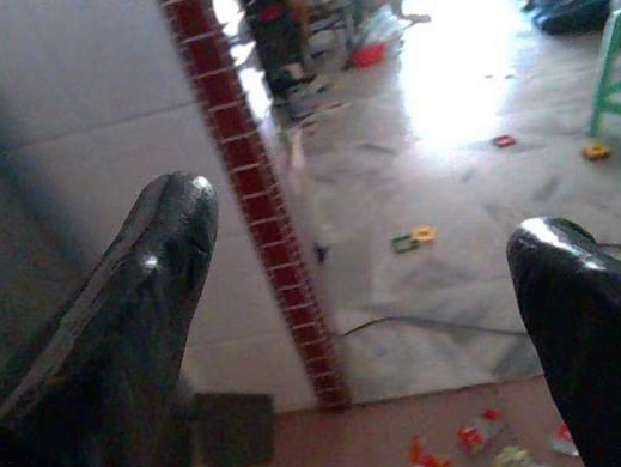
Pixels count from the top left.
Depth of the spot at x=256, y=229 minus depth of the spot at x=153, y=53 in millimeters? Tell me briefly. Depth difference is 152 mm.
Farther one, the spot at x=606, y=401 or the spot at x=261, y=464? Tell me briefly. The spot at x=261, y=464 is the more distant one.
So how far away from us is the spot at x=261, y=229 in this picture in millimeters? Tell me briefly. Around 797 mm.
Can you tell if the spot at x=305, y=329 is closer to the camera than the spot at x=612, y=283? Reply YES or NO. NO
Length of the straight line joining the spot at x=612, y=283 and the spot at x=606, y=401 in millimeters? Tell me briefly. Best guess: 17 mm.
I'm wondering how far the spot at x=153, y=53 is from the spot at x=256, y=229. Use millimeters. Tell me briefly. Roughly 302 mm.
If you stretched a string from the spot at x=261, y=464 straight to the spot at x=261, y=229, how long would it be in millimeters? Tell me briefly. About 499 mm apart.
